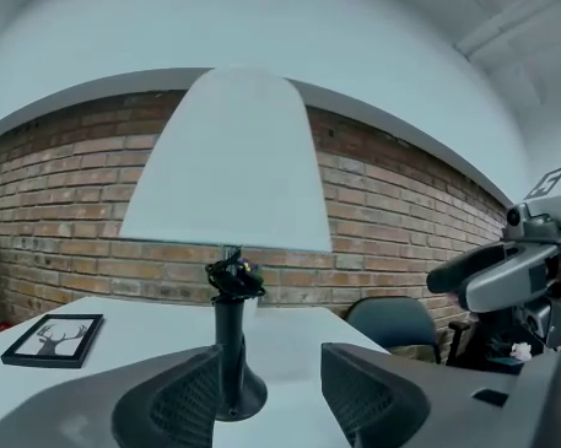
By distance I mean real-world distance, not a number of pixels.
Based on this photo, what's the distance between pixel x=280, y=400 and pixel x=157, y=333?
About 28.6 centimetres.

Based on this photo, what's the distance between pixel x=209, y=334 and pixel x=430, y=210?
About 100.9 centimetres.

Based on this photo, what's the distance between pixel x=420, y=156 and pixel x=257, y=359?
About 104.6 centimetres.

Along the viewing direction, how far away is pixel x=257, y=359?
About 26.5 centimetres.

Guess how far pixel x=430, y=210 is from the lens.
About 75.9 centimetres.

